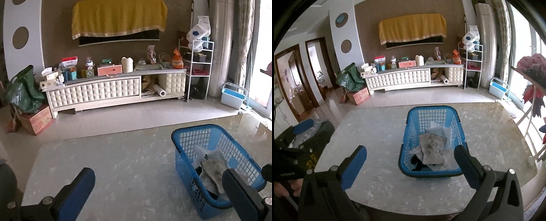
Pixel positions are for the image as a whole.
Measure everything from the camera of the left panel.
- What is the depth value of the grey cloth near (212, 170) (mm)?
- 307 mm.
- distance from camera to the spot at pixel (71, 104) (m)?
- 1.590 m.
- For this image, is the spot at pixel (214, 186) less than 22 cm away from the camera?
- No.
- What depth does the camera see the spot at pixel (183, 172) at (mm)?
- 353 mm.
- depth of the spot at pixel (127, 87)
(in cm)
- 166.7 cm.
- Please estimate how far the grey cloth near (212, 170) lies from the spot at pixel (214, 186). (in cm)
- 3.9 cm.
